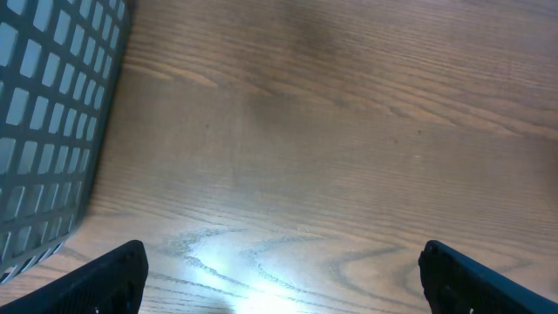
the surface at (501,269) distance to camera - 0.401 meters
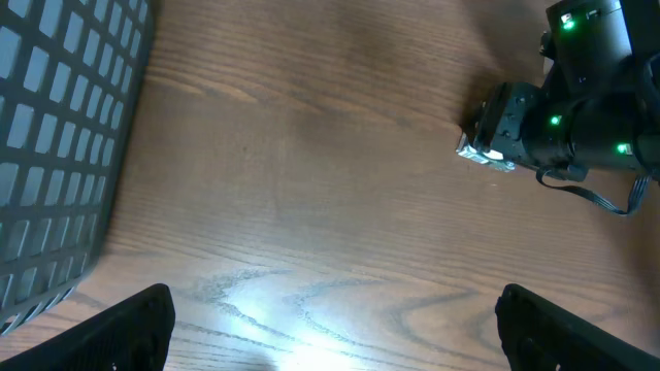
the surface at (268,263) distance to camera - 0.374 meters
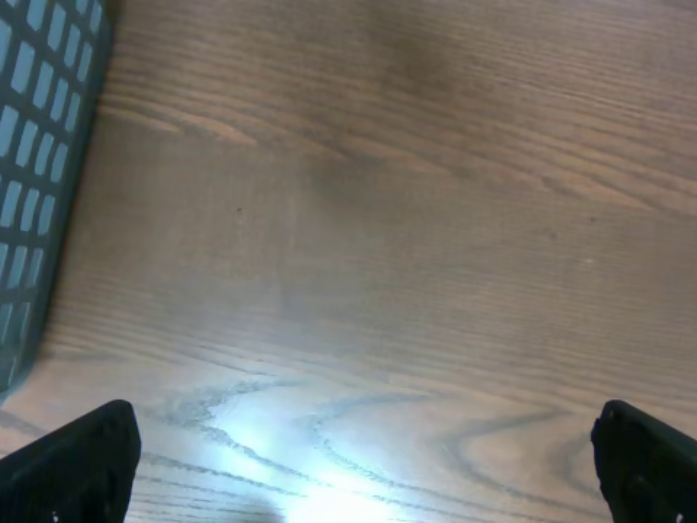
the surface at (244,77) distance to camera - 0.390 meters
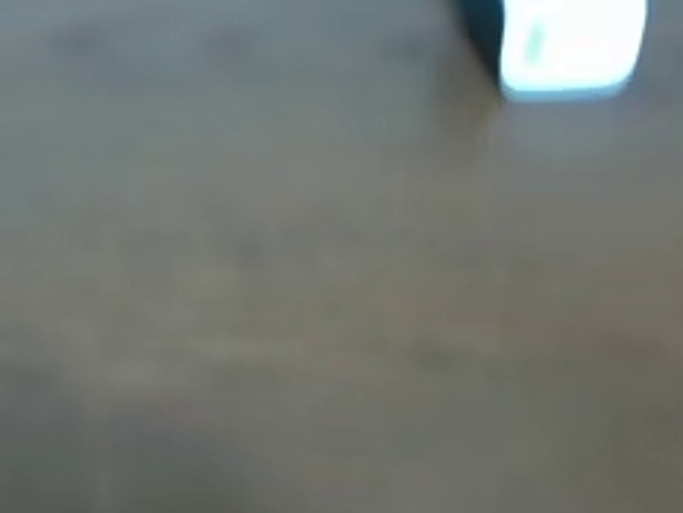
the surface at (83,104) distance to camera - 0.510 meters
